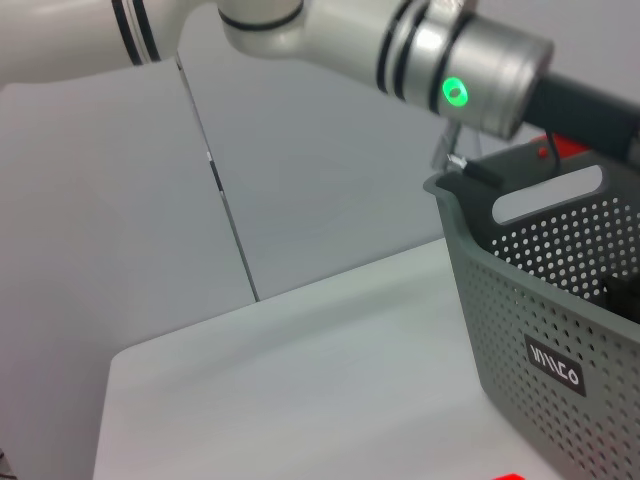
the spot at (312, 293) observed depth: 87.7 centimetres
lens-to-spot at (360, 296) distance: 81.9 centimetres
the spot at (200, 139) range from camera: 82.8 centimetres
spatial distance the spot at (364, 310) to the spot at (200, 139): 32.1 centimetres
